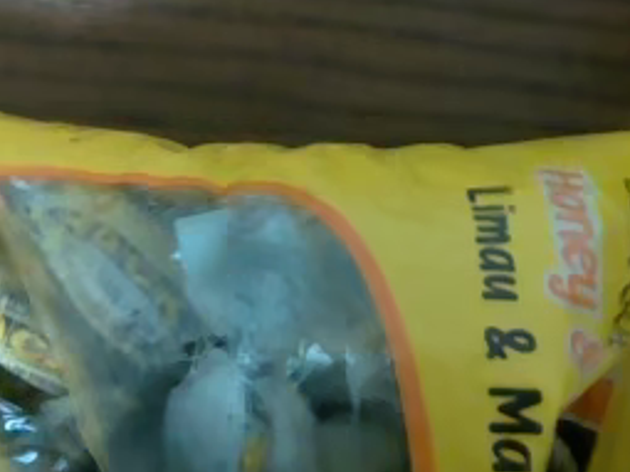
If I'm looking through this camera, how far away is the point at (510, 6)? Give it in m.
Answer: Roughly 0.127 m.
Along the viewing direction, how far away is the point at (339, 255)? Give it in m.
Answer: Roughly 0.075 m.
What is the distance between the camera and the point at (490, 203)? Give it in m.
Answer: Roughly 0.077 m.
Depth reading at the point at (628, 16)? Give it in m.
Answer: Roughly 0.128 m.
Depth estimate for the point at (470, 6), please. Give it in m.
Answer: Roughly 0.127 m.
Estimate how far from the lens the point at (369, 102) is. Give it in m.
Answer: Roughly 0.127 m.
